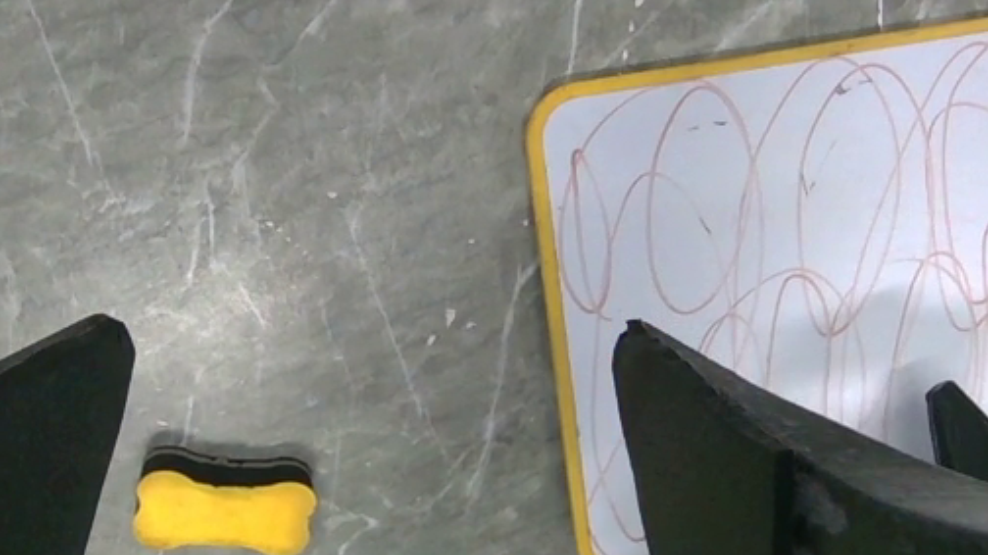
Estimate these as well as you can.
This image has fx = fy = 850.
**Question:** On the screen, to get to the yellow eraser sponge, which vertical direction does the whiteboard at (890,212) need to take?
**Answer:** down

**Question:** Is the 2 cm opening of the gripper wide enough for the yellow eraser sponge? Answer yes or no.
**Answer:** no

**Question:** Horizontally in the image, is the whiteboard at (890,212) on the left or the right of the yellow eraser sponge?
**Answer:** right

